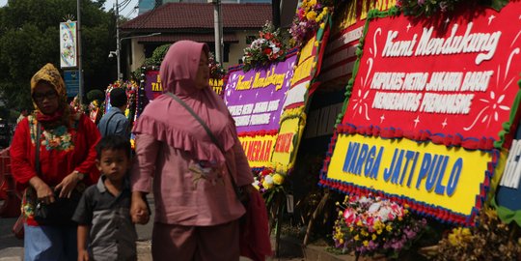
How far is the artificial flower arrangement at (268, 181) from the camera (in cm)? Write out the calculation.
Edges: (254, 179), (284, 179)
Real size ≈ 29.7 cm
Size in pixels = 284 - 254 = 30 px
Focal length ≈ 790 px
Distance = focal length · real size / size in pixels = 790 · 29.7 / 30 = 782.1 cm
